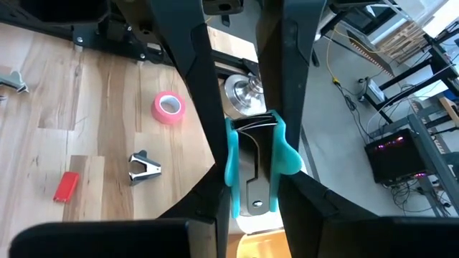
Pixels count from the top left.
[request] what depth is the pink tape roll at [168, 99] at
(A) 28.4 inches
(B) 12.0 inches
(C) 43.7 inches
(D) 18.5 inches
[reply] (D)
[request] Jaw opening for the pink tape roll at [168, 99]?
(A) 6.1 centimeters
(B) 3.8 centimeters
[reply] (A)
